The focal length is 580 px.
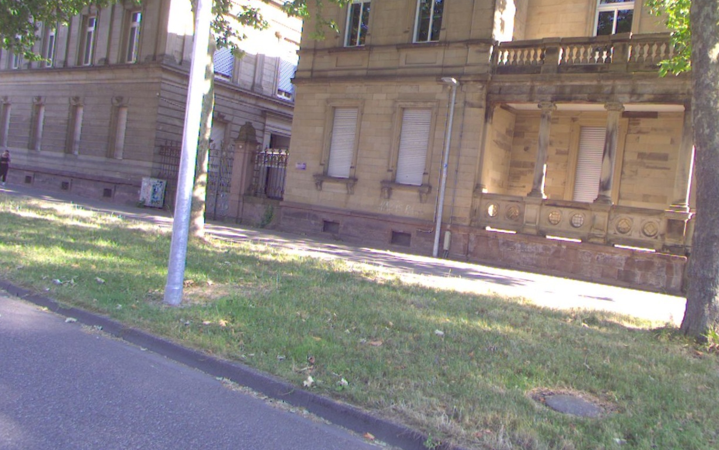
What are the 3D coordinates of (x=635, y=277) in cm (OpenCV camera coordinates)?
(607, 111, 1214)

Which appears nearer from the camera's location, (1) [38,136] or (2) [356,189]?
(2) [356,189]

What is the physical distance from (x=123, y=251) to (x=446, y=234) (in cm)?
778

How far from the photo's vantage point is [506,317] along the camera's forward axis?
749 cm

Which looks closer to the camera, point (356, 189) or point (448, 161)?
point (448, 161)

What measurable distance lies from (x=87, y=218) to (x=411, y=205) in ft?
27.5

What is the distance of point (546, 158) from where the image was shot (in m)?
13.8

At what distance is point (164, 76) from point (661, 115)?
18.3m

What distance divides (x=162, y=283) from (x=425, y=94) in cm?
1030

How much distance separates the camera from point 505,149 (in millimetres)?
15914

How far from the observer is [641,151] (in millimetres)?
13923

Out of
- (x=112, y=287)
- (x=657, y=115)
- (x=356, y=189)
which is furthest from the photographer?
(x=356, y=189)

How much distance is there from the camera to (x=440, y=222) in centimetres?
1515

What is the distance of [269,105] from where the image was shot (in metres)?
27.8

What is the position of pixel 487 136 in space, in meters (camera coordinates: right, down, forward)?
(3.34, -2.20, 14.82)

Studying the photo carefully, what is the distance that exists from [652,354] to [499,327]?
1.73 meters

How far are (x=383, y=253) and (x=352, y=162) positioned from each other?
11.6 ft

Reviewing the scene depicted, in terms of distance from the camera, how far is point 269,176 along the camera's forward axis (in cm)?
3020

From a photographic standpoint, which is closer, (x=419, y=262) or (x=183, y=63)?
(x=419, y=262)

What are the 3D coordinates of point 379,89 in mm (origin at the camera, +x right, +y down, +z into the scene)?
(619, -3761, 16844)

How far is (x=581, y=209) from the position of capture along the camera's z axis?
1308 cm

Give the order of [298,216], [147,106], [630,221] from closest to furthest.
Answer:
[630,221], [298,216], [147,106]

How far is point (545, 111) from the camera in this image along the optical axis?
13.8m
